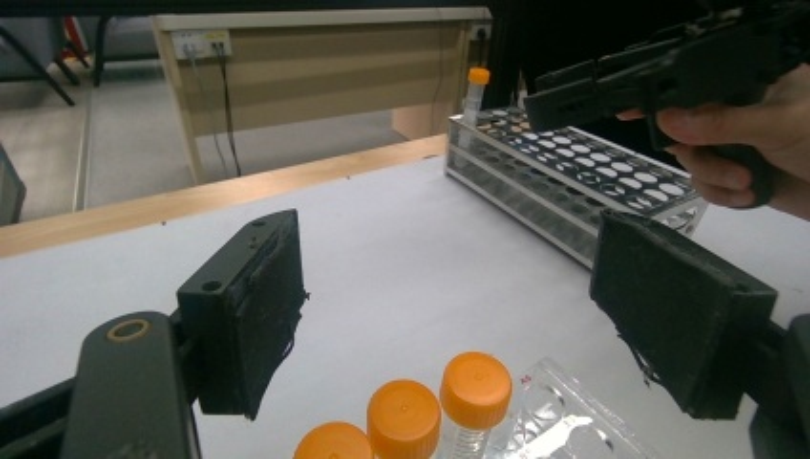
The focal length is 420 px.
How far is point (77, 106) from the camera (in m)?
2.736
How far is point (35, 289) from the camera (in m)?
0.318
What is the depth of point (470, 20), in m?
1.723
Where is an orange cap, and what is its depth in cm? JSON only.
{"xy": [404, 406], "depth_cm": 11.4}
